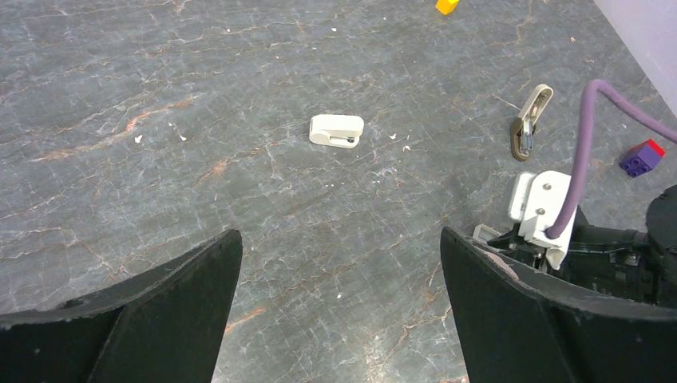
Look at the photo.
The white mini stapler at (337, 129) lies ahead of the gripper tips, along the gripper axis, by 0.248 m.
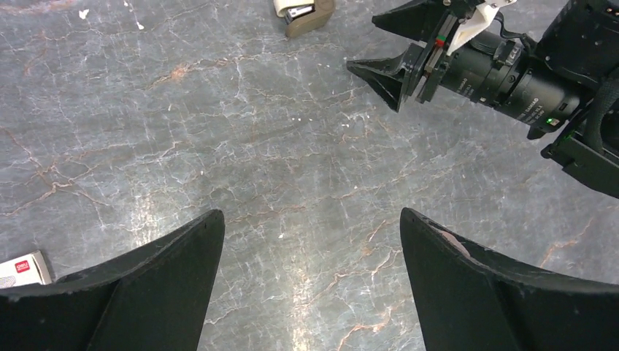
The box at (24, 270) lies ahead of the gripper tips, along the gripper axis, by 0.024 m.
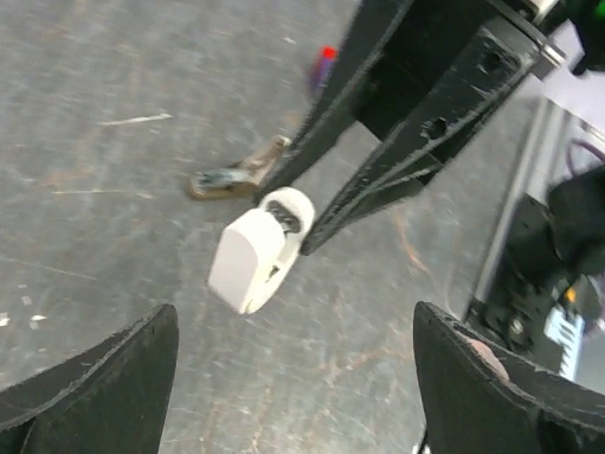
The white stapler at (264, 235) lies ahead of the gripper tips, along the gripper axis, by 0.057 m.
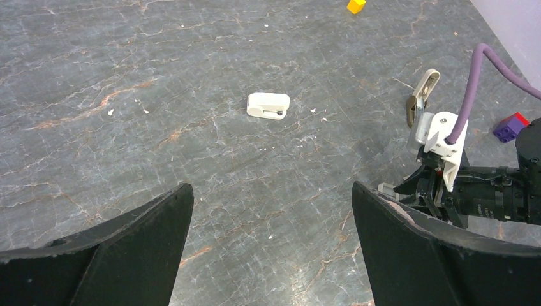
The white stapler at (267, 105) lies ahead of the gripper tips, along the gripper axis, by 0.249 m.
